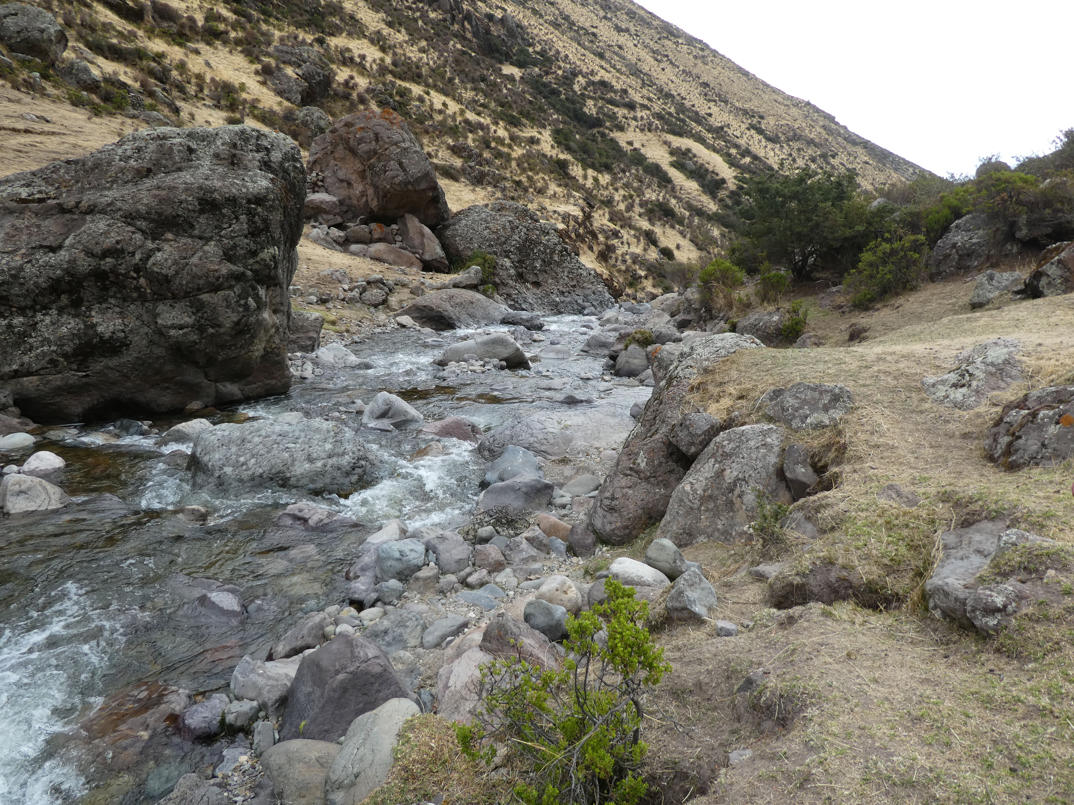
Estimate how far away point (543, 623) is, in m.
3.664
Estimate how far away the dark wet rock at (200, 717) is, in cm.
329.1
